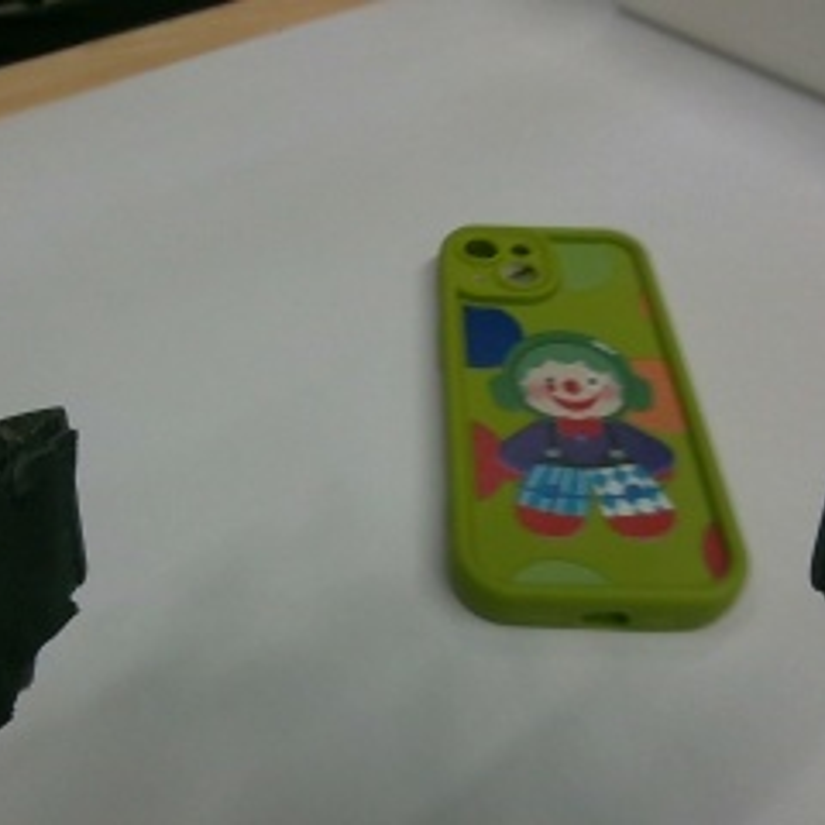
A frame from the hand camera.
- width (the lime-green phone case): 7.4 centimetres
